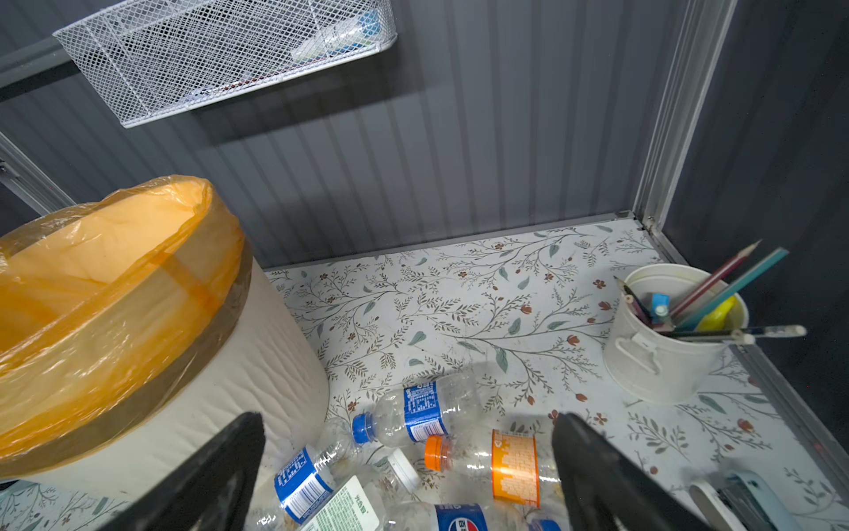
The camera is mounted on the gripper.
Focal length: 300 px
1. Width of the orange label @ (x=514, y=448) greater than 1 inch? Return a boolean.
true
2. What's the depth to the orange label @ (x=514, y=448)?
28.2 centimeters
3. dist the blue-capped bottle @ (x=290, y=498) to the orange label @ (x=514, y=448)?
23.3 centimeters
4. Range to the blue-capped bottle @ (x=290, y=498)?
30.7 centimeters
